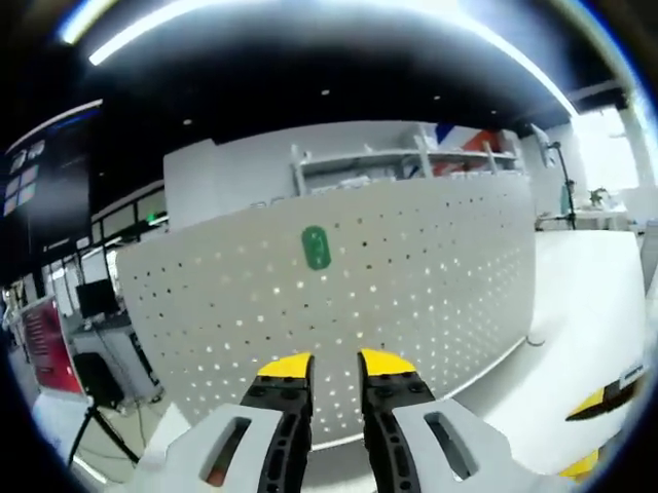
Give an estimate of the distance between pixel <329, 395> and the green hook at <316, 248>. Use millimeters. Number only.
195
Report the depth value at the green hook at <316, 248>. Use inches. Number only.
9.0
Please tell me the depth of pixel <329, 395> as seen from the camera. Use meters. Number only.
0.242
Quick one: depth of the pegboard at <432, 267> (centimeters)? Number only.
25.8
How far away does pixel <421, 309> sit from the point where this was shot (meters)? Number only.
0.259
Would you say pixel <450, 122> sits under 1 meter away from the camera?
No
